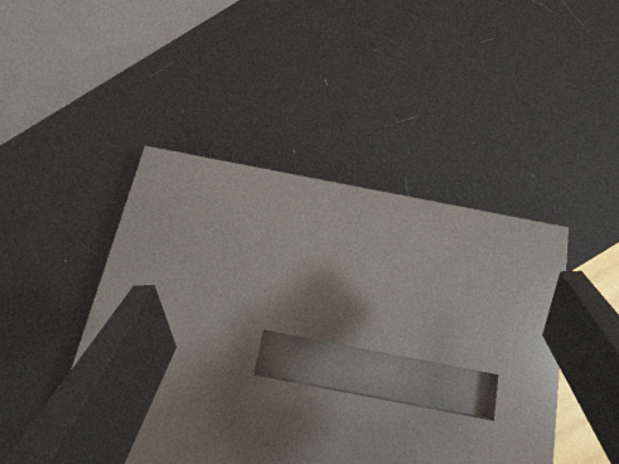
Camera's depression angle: 77 degrees
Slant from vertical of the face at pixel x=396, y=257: 90 degrees
